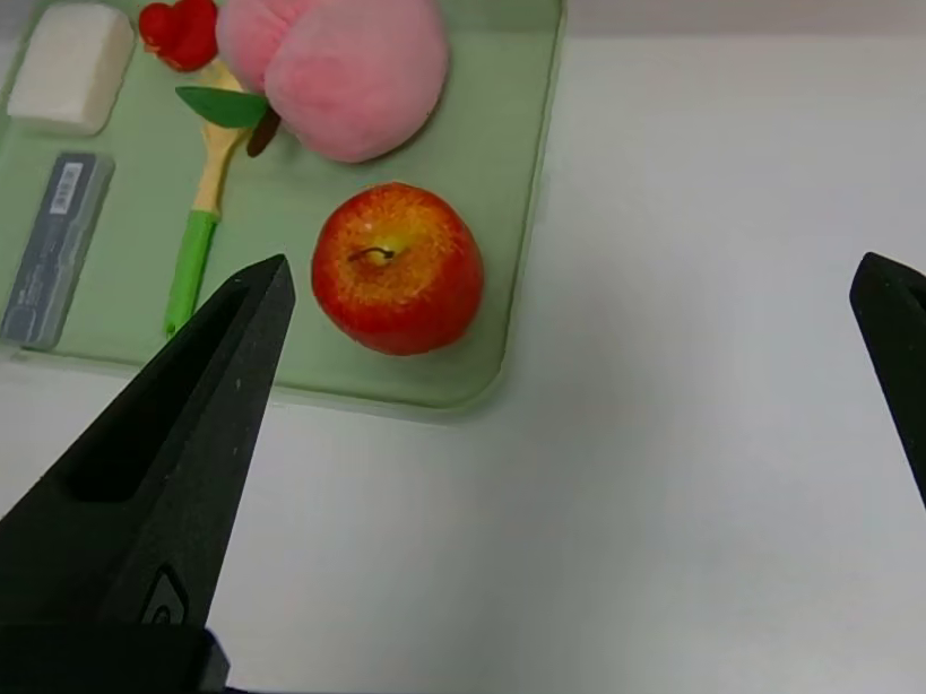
**Jaw opening for the apple at x=398, y=267?
[A] 2 inches
[B] 6 inches
[C] 10 inches
[D] 3 inches**
D

**Depth reading at the apple at x=398, y=267?
[A] 13 inches
[B] 6 inches**
A

